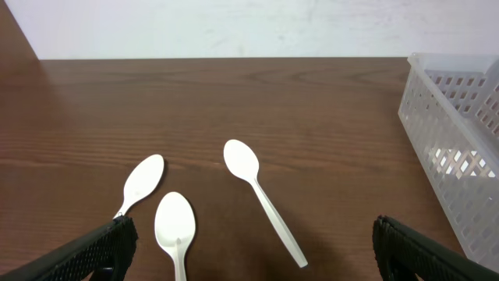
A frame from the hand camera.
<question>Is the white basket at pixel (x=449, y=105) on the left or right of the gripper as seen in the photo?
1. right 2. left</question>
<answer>1. right</answer>
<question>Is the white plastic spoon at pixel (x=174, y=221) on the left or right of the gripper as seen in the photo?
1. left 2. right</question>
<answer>1. left</answer>
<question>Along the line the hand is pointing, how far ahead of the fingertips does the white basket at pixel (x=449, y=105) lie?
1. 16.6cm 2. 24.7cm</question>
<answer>1. 16.6cm</answer>
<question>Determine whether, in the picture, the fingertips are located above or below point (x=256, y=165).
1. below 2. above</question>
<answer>1. below</answer>
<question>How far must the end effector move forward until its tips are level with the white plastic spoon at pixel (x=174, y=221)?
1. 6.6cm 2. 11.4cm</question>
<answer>2. 11.4cm</answer>
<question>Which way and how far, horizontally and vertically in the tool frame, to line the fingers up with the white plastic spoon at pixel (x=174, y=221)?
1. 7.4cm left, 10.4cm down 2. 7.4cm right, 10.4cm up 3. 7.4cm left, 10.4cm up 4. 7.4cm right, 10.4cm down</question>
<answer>1. 7.4cm left, 10.4cm down</answer>
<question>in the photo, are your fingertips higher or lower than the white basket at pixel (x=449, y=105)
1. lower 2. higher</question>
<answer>1. lower</answer>
